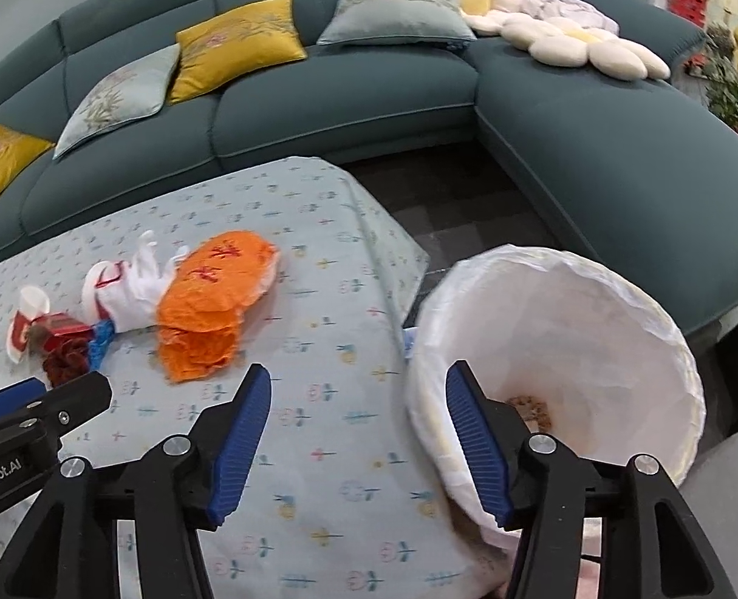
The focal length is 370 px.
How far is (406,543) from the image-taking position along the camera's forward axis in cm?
21.4

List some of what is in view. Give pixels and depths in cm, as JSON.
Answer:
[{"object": "orange bag", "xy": [214, 290], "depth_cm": 30.3}, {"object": "dark teal corner sofa", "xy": [356, 114], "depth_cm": 83.3}, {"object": "white liner", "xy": [557, 351], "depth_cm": 39.9}]

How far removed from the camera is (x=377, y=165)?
1.210 m

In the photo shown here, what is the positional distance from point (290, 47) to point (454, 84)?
471 millimetres

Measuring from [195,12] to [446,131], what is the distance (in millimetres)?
1035

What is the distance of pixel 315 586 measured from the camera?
199 millimetres

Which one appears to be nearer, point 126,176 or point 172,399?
point 172,399

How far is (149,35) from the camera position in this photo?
967mm

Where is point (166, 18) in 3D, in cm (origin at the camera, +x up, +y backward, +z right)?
(104.2, -96.0, -75.6)

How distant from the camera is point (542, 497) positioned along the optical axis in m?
0.067

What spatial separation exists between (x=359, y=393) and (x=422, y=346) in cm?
6.4

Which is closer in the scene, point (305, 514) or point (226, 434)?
point (226, 434)

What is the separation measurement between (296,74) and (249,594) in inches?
40.18

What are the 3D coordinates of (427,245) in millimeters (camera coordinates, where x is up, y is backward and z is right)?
(142, -987, 155)

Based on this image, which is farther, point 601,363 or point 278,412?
point 601,363

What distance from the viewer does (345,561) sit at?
0.210 meters

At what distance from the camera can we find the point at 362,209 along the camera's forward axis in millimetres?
513

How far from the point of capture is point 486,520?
7.65 inches
